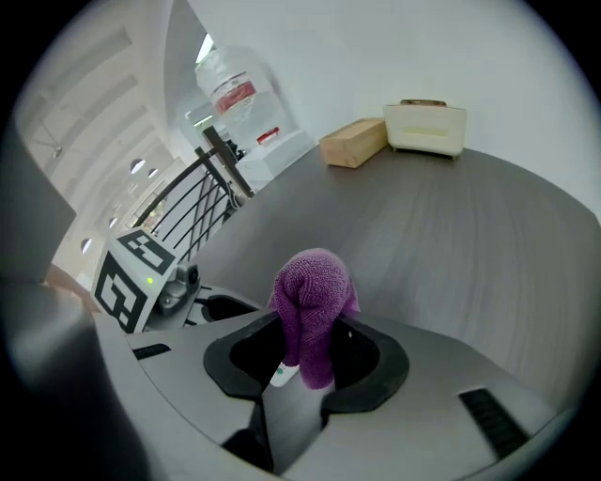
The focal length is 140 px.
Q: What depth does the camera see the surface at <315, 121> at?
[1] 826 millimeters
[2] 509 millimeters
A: 2
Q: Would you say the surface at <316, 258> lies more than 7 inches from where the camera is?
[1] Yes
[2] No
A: 2
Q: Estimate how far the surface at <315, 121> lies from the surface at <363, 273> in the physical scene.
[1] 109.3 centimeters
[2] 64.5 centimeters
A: 2
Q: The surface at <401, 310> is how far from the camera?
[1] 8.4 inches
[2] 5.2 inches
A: 2
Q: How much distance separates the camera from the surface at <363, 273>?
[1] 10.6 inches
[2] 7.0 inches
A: 2
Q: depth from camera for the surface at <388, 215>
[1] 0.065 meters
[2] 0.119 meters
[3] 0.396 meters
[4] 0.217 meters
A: 4
